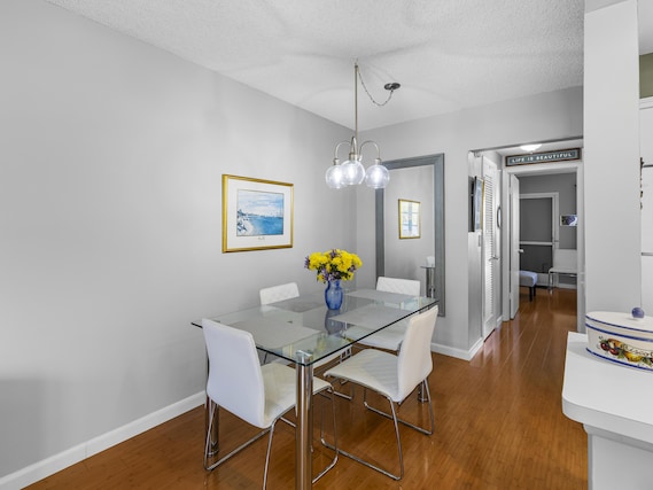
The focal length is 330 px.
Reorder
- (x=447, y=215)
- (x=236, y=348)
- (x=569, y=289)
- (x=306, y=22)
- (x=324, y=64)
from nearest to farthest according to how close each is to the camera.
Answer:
1. (x=236, y=348)
2. (x=306, y=22)
3. (x=324, y=64)
4. (x=447, y=215)
5. (x=569, y=289)

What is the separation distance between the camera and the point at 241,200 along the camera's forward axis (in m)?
2.87

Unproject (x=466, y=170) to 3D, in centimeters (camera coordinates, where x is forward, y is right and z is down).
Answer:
(340, 147, -78)

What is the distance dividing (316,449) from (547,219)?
7.69m

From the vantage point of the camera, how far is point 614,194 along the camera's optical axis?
1.45 metres

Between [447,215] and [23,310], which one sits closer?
[23,310]

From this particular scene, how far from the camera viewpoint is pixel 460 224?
3.45 metres

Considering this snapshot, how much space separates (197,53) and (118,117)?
0.74 meters

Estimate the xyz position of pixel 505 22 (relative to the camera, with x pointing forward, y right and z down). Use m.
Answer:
(2.00, 1.10, -1.37)

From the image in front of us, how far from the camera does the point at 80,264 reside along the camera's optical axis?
198 cm

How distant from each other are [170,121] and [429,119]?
2.65 metres

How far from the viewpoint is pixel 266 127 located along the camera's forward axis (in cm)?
309

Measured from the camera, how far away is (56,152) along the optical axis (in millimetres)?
1881

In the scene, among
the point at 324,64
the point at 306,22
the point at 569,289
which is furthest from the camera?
the point at 569,289

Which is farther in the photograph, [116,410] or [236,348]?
[116,410]

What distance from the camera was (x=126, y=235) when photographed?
2.17m

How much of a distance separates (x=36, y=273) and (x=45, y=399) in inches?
28.2

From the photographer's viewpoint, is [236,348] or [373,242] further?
[373,242]

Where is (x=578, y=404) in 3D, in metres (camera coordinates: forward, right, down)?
(0.88, 0.69, 0.43)

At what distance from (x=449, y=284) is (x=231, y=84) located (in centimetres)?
290

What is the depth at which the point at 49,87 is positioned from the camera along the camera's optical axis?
1.86 metres

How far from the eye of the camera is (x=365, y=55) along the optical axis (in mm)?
2373

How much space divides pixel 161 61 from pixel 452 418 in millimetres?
3313
